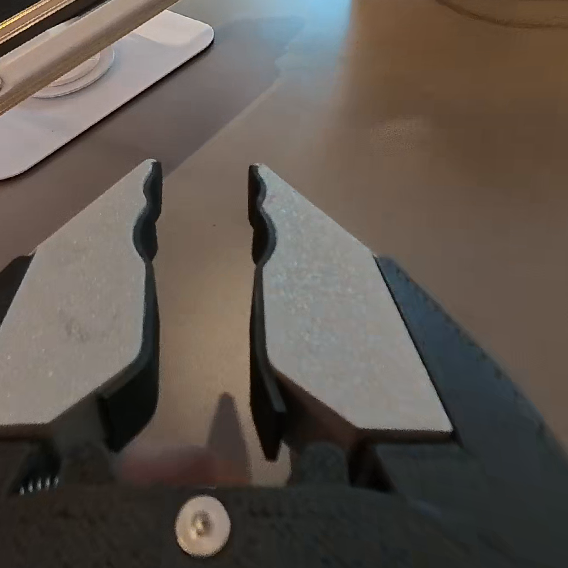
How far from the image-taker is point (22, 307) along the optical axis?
0.077 meters

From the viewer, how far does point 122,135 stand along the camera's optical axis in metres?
0.297

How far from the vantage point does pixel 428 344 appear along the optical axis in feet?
0.276

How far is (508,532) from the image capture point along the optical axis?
6.4 centimetres

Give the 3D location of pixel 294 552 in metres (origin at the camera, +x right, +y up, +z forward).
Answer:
(0.000, -0.027, 0.054)

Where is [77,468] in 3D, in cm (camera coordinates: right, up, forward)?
(-2.7, -2.3, 5.9)

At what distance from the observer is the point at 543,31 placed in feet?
1.052

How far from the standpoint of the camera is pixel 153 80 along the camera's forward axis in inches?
12.72

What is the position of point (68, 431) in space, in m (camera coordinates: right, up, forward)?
(-0.031, -0.020, 0.064)

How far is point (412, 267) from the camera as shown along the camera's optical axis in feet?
0.758

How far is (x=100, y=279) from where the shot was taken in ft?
0.277

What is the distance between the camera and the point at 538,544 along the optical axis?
6.4 cm
